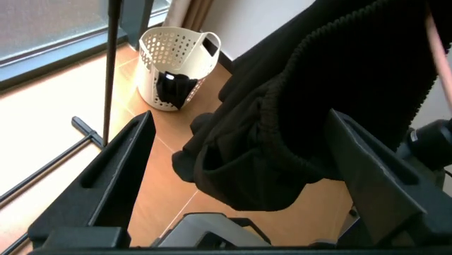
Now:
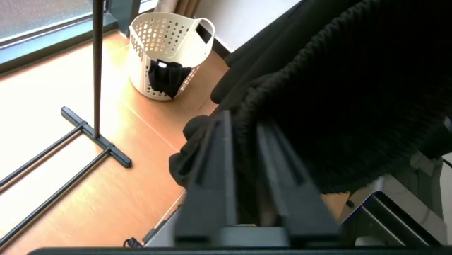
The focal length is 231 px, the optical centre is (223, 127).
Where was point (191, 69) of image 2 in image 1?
[197, 81]
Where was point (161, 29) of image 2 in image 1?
[169, 42]
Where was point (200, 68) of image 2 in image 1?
[206, 80]
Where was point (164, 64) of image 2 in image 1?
[172, 76]
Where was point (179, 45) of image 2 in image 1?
[186, 58]
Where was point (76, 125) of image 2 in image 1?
[86, 134]
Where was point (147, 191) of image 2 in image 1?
[152, 201]
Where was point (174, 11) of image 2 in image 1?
[181, 25]
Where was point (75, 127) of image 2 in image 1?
[84, 136]
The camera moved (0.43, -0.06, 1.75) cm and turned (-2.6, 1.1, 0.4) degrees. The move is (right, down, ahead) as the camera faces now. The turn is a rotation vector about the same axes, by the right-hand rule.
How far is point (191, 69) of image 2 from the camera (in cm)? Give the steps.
Match in image 1: (197, 81)
Lens distortion: small
Corrected for the turn = (197, 81) rotated by (2.6, -1.1, -0.4) degrees = (192, 70)
Shift in x = 192 - 191 = 1 px, too small to triangulate
Estimated depth ≈ 113.4 cm
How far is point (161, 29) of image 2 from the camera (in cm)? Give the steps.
Match in image 1: (169, 42)
Lens distortion: small
Corrected for the turn = (169, 42) rotated by (2.6, -1.1, -0.4) degrees = (163, 30)
Shift in x = 163 - 161 = 2 px, too small to triangulate
Estimated depth ≈ 130.0 cm
